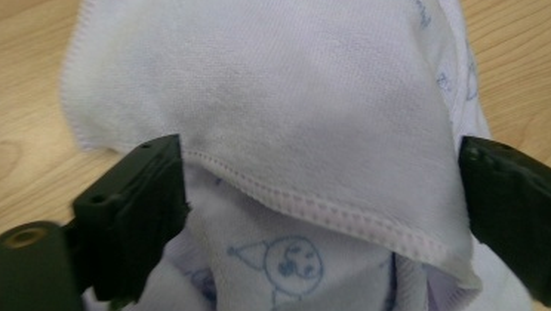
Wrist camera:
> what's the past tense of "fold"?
The past tense of "fold" is "folded".
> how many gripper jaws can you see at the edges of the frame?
Two gripper jaws are visible, one on each side.
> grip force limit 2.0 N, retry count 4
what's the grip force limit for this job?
2.0 N
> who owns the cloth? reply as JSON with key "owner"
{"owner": "can't tell from the photo"}
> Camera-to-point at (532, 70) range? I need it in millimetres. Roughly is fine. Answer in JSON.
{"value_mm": 172}
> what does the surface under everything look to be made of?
wood or wood-look laminate
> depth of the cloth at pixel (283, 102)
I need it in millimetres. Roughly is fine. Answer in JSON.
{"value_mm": 79}
